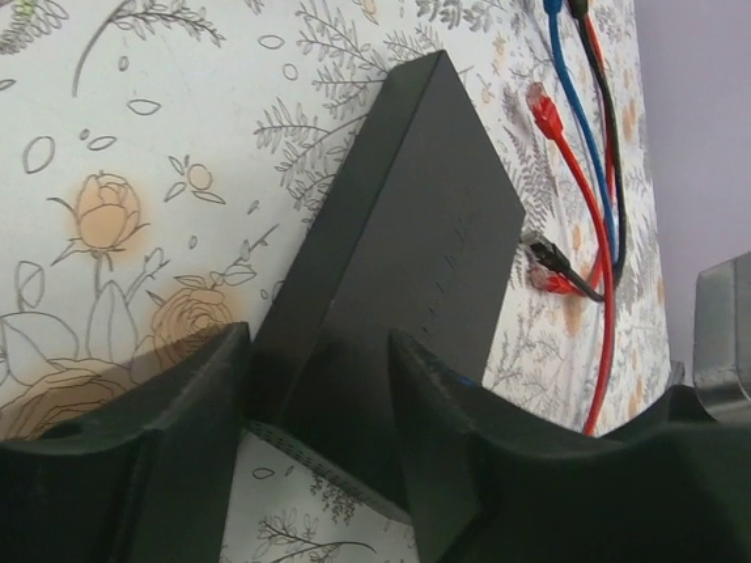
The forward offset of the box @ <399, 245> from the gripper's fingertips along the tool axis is 3.7 cm.
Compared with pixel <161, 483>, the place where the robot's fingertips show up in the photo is higher.
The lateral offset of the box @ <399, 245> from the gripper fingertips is 2.7 cm to the right.
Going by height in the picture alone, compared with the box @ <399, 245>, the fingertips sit lower.
